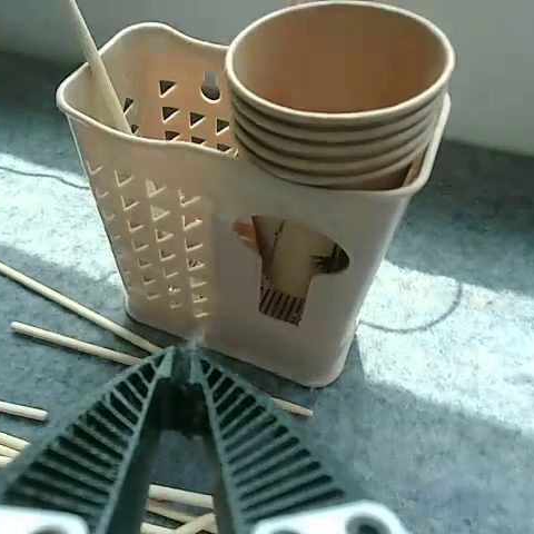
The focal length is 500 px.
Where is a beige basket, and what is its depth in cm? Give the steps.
Position in the image: (171, 199)
Edges: (80, 155), (387, 244)
Size in pixels = sqrt((387 - 80)^2 + (244 - 155)^2) = 320 px
True size ≈ 13.2 cm
Distance = focal length * true size / size in pixels = 500 * 13.2 / 320 = 20.6 cm
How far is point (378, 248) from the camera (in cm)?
19.3
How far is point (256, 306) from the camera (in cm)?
25.2
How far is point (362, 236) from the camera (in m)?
0.18
